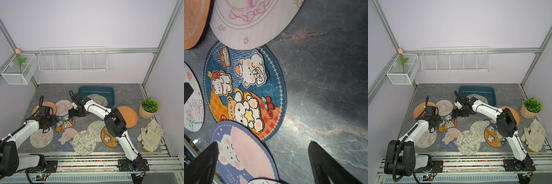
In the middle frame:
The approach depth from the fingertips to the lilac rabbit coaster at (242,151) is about 6.8 cm.
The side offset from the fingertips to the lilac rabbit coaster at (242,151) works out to 4.0 cm left.
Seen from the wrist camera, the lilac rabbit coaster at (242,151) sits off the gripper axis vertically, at 10.3 cm down.
